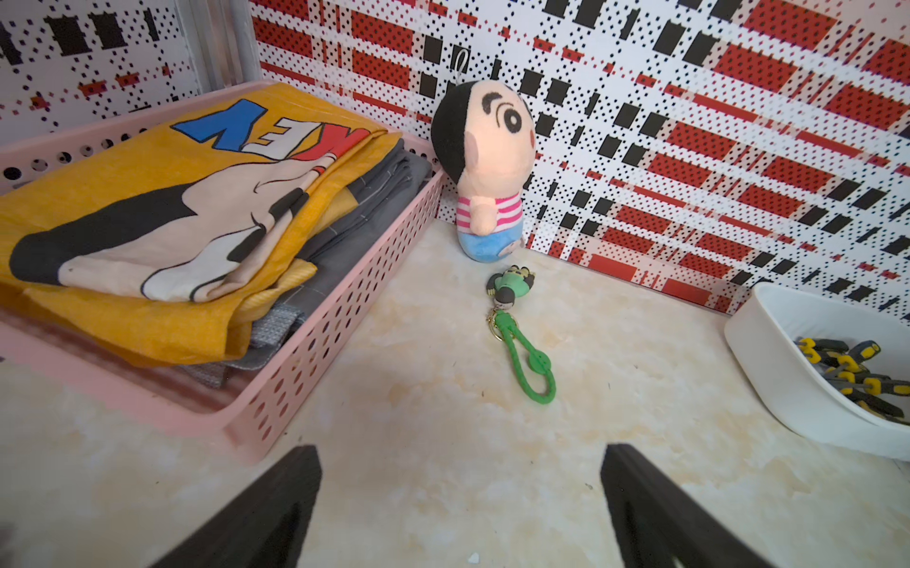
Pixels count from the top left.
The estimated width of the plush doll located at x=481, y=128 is 0.083 m.
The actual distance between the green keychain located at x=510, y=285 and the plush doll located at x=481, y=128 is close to 0.147 m.
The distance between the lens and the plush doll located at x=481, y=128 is 0.279 m.
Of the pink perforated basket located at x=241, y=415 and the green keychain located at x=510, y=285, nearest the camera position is the pink perforated basket.
